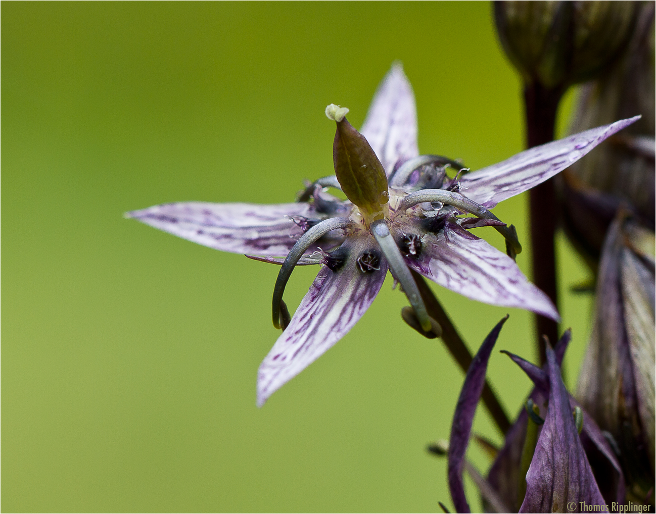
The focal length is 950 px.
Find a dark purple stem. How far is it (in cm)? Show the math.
Position in the image: (542, 204)
Opposite edges: (536, 82), (544, 361)
Apparent size = √((544 - 536)² + (361 - 82)²) = 279 px
Actual size ≈ 1.9 cm
Depth = focal length × actual size / apparent size = 950 × 1.9 / 279 = 6.5 cm
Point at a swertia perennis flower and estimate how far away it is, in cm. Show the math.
Position in the image: (380, 230)
Opposite edges: (128, 214), (631, 120)
Apparent size = √((631 - 128)² + (214 - 120)²) = 512 px
Actual size ≈ 2.7 cm
Depth = focal length × actual size / apparent size = 950 × 2.7 / 512 = 5.0 cm
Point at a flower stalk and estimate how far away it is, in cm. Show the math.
Position in the image: (460, 350)
Opposite edges: (411, 270), (507, 430)
Apparent size = √((507 - 411)² + (430 - 270)²) = 187 px
Actual size ≈ 1.0 cm
Depth = focal length × actual size / apparent size = 950 × 1.0 / 187 = 5.1 cm
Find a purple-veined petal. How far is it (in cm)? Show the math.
Position in the image: (231, 225)
Opposite edges: (129, 215), (333, 243)
Apparent size = √((333 - 129)² + (243 - 215)²) = 206 px
Actual size ≈ 1.2 cm
Depth = focal length × actual size / apparent size = 950 × 1.2 / 206 = 5.5 cm
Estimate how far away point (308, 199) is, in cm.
5.5
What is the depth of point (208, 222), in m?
0.06
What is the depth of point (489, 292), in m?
0.04
